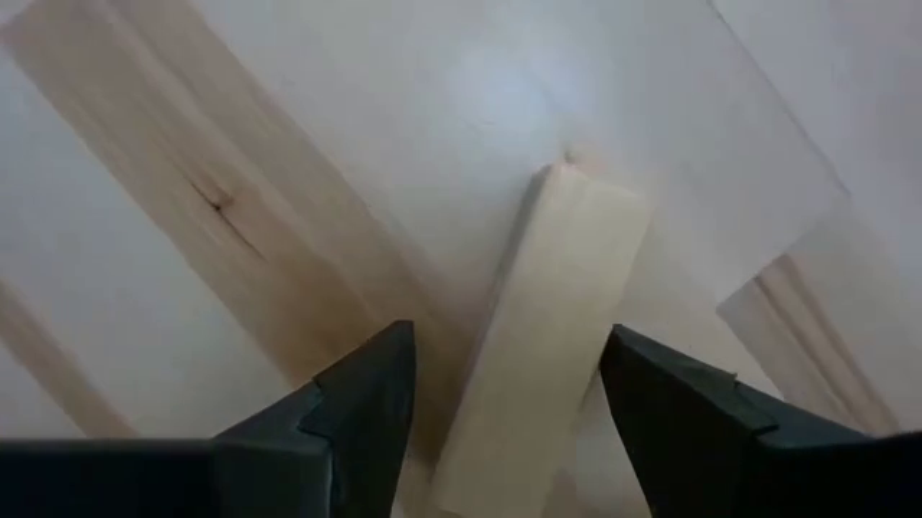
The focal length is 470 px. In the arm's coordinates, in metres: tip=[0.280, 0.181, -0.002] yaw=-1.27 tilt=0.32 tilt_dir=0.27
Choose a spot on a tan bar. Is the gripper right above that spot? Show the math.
Tan bar: pixel (540, 346)
Where the gripper would land: (513, 341)
Gap right in the image: about 0.005 m
Gap up in the image: about 0.002 m
Image right, in the arm's axes = (cos(yaw), sin(yaw)) = (cos(-1.27), sin(-1.27)) = (0.296, -0.955)
Image up, in the arm's axes = (-sin(yaw), cos(yaw)) = (0.955, 0.296)
Move = gap right * image right + gap up * image up = 0.005 * (0.296, -0.955) + 0.002 * (0.955, 0.296) = (0.003, -0.004) m
New position = tip + move = (0.280, 0.181) + (0.003, -0.004) = (0.283, 0.177) m
Length of the move = sqrt(0.003^2 + (-0.004)^2) = 0.005 m
Lined up (within 0.02 m)? 0.005 < 0.02, so yes
